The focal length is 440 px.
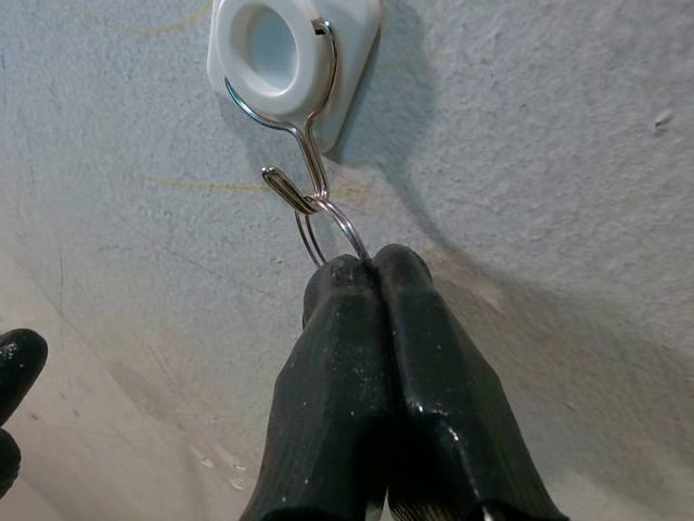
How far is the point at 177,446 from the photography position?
1.094ft

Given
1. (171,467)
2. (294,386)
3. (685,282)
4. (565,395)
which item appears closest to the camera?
(294,386)

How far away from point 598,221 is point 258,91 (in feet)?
0.28

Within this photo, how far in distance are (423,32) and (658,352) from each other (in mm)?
89

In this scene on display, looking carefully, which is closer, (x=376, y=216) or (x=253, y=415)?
(x=376, y=216)

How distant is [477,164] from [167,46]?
99 mm

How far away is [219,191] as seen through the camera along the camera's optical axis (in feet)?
0.50

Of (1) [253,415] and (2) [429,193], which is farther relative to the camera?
(1) [253,415]

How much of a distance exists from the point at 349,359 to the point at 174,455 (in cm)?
35.1

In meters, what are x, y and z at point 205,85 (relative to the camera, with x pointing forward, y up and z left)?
(0.131, 0.050, 0.042)

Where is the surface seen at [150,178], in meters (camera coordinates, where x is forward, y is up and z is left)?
(0.172, 0.029, 0.077)

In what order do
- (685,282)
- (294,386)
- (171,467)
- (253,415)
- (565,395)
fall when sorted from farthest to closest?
(171,467) > (253,415) > (565,395) > (685,282) > (294,386)

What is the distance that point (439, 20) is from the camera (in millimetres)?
89

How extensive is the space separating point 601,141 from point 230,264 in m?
0.13

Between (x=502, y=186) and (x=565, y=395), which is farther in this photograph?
(x=565, y=395)

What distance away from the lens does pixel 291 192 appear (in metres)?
0.12

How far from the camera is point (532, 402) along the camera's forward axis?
0.13 metres

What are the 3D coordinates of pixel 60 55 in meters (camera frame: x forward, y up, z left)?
(0.164, 0.073, 0.107)

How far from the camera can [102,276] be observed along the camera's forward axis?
242 millimetres

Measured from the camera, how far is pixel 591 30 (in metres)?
0.08

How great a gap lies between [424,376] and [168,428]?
0.32m

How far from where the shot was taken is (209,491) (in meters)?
0.35

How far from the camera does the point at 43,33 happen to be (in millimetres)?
162
